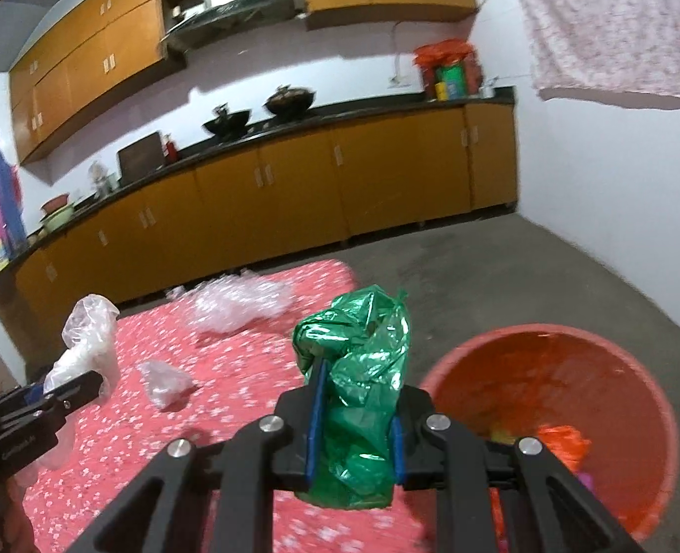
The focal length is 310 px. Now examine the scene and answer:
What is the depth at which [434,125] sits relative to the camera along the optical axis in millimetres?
1503

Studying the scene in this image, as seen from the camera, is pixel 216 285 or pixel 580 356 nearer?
pixel 580 356

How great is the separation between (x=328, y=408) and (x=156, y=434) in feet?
0.989

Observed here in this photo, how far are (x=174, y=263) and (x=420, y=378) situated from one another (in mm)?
1569

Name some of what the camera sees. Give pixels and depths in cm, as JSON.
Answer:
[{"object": "orange tub", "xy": [604, 364], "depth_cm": 23.7}, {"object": "crumpled green plastic bag", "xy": [361, 394], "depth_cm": 9.5}, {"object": "grey floor", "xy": [481, 275], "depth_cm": 128.6}]

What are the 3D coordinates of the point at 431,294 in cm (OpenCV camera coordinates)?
(38.8, 7.3, 125.2)

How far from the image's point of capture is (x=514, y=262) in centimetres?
131.5

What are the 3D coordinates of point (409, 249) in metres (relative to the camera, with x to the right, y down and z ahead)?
(0.378, -0.151, 1.645)

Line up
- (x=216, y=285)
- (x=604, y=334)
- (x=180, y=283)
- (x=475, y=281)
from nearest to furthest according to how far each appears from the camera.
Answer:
1. (x=216, y=285)
2. (x=604, y=334)
3. (x=475, y=281)
4. (x=180, y=283)

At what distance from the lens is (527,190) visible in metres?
1.624

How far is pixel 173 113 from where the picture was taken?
174.5 centimetres

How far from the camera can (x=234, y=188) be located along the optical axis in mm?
1559

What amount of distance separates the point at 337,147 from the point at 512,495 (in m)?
1.650

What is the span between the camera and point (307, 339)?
0.118 metres

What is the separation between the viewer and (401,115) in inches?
57.92

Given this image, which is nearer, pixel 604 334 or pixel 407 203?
pixel 604 334

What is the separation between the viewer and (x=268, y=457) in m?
0.065

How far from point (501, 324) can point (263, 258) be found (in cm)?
133.4
